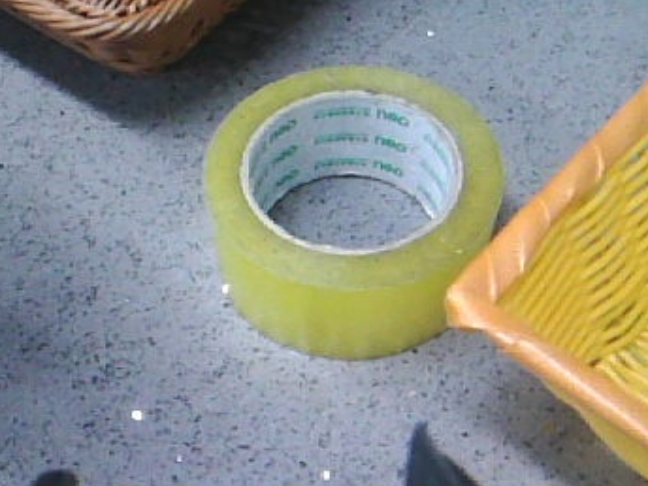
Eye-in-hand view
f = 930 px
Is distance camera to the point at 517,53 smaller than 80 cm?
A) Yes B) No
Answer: A
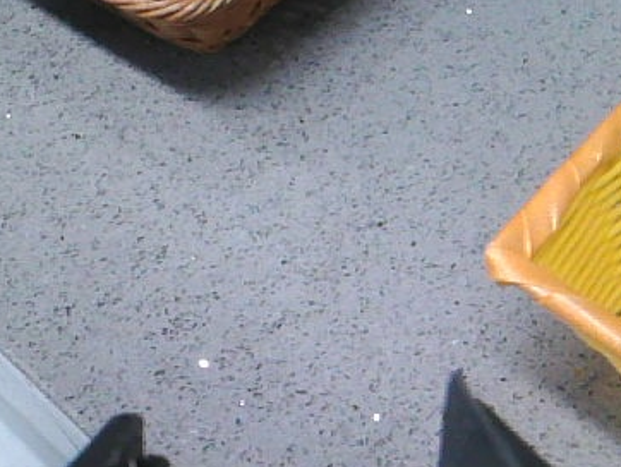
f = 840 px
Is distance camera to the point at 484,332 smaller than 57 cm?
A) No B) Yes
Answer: B
